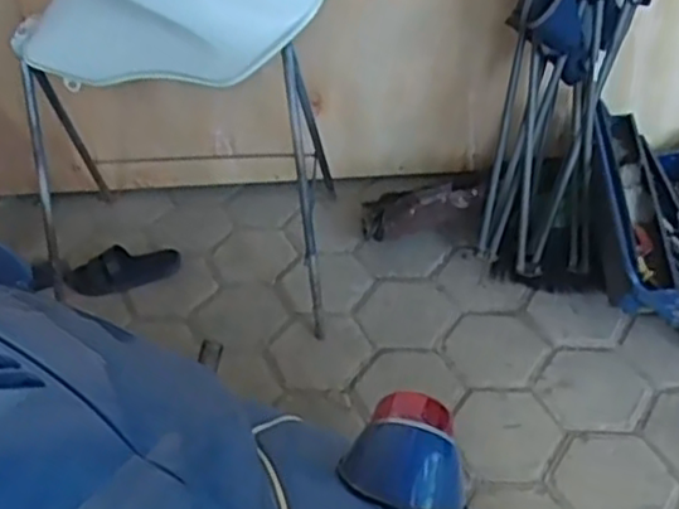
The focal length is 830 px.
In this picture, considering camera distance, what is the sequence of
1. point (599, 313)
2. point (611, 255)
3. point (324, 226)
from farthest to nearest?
1. point (324, 226)
2. point (599, 313)
3. point (611, 255)

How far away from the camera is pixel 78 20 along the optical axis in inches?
61.45

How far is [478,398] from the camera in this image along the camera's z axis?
155.4 cm

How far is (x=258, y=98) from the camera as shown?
1.89 m

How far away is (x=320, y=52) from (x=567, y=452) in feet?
3.28

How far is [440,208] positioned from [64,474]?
147.5 centimetres

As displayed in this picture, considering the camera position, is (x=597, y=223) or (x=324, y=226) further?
(x=324, y=226)

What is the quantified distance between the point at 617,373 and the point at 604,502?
276 millimetres

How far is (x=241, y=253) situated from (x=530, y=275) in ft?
2.19

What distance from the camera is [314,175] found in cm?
201.7

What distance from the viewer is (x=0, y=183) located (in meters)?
2.24

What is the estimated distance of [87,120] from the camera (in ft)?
6.40

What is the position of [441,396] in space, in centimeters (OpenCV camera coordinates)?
(19.6, 27.2, 159.6)

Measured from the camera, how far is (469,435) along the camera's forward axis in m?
1.49

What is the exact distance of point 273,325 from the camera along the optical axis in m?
1.75

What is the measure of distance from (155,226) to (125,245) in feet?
0.28

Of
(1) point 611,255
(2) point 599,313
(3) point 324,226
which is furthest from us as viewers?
(3) point 324,226

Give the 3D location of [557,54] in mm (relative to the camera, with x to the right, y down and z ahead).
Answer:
(417, -382, 1593)

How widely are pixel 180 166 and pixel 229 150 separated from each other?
0.16 metres

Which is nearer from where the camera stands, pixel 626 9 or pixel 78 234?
pixel 626 9

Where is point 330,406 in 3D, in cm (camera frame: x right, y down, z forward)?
(-1.7, 28.5, 155.9)

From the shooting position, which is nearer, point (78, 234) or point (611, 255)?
point (611, 255)

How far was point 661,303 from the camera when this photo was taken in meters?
1.45
